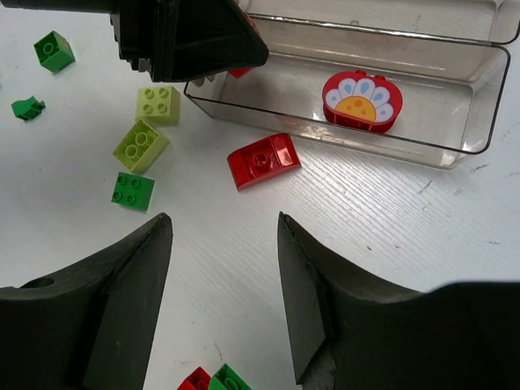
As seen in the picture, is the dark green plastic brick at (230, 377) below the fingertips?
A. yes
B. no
A
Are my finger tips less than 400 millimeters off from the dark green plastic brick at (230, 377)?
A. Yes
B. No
A
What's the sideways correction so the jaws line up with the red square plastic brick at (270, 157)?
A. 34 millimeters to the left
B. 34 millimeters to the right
B
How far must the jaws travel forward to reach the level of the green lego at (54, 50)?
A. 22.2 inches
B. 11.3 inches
B
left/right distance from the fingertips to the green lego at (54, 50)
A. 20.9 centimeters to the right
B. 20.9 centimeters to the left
B
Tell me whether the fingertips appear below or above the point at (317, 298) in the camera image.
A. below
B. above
B
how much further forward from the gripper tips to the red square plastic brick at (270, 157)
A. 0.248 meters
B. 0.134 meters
B
